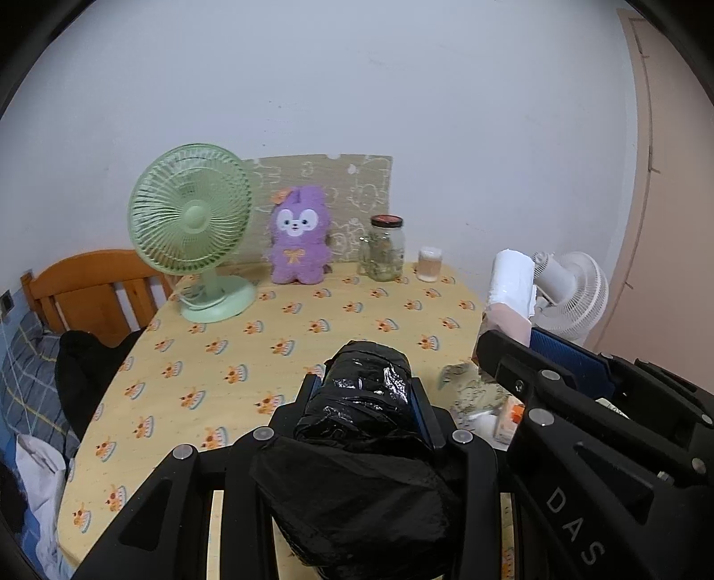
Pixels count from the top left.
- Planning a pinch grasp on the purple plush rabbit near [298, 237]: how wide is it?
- 0.12 m
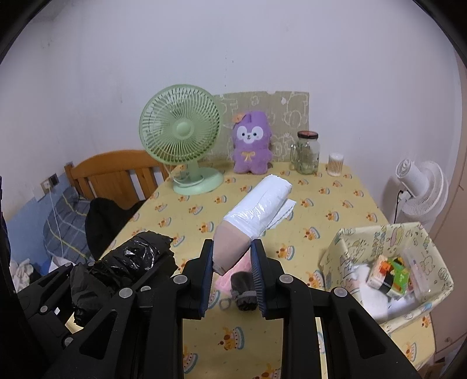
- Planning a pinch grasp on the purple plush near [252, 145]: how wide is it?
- 0.13 m
